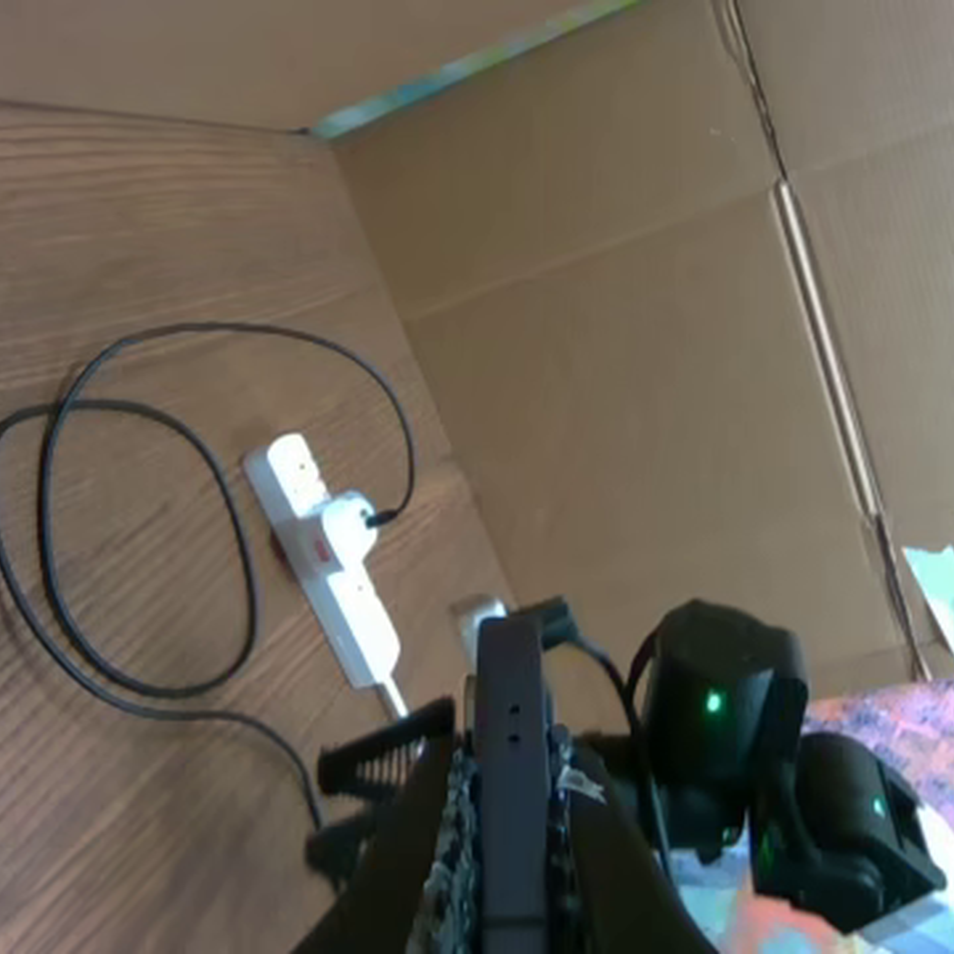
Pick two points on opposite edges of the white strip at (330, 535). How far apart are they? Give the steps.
Real size: about 20.9 cm
Edges: (281, 436), (396, 666)
Size in pixels = sqrt((396 - 281)^2 + (666 - 436)^2) = 257 px
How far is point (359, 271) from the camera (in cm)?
93.2
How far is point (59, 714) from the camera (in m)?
0.431
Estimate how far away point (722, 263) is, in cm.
90.5
